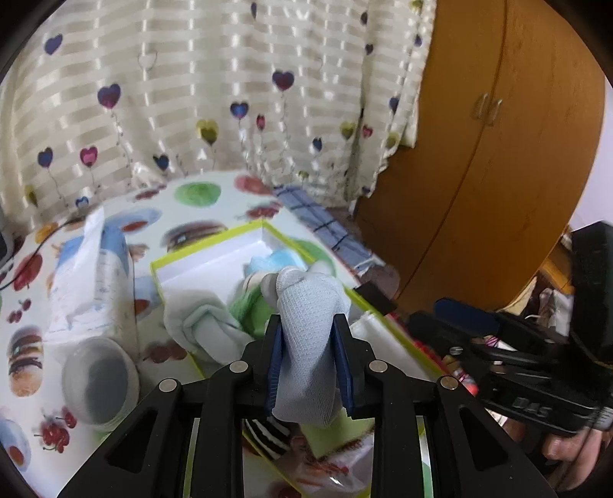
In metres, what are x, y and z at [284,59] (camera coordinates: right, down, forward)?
(-0.058, -0.539, 0.463)

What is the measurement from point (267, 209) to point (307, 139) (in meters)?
0.427

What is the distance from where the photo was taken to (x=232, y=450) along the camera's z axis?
0.043 meters

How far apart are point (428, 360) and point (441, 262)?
2.502 ft

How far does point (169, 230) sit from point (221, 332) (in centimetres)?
22.5

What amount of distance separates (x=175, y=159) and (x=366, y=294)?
0.533 meters

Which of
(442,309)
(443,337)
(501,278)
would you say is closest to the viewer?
(443,337)

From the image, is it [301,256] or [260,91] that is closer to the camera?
[301,256]

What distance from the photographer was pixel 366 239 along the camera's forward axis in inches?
43.33

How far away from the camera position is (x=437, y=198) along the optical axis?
29.43 inches

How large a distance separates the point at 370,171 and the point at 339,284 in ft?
2.649

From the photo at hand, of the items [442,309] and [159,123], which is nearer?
[442,309]

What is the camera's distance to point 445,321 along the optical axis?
0.120 m

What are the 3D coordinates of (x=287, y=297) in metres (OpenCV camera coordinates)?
(-0.008, 0.017, 0.108)

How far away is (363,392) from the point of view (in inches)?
2.70

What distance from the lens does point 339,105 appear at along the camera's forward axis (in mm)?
644

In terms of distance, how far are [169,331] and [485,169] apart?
86.3 centimetres

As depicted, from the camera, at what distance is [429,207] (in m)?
0.785

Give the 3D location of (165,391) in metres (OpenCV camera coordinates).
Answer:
(-0.047, 0.044, 0.060)

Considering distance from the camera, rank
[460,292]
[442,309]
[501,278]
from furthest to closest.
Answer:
[460,292] > [501,278] > [442,309]

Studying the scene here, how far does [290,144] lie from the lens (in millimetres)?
674

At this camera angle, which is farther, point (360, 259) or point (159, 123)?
point (360, 259)

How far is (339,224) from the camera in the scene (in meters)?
0.695
